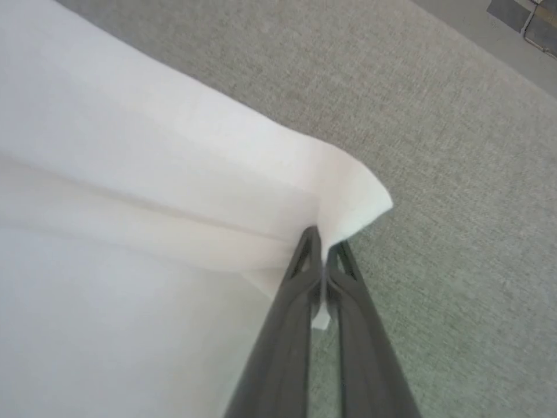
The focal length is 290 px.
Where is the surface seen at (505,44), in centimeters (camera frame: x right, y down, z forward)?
(39.6, -29.0, 44.3)

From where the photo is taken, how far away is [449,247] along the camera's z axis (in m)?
0.094

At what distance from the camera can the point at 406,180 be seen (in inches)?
3.85

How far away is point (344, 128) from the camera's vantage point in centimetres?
10.2

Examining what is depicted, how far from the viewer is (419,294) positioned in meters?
0.093

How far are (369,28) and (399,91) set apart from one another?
0.030 m

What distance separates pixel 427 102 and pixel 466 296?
2.89 inches

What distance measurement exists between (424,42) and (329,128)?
5.8cm

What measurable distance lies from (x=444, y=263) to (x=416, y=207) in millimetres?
22

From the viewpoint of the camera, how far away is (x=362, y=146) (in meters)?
0.102

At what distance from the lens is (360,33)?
0.108m

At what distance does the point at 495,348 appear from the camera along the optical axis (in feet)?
0.294

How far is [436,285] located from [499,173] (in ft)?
0.161

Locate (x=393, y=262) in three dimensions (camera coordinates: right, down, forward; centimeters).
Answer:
(4.0, 1.8, 9.4)

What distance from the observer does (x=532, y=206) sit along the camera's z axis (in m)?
0.095

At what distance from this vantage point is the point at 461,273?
0.305 ft

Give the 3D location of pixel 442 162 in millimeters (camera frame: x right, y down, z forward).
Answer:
(60, -17, 98)

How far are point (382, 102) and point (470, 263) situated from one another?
67 millimetres
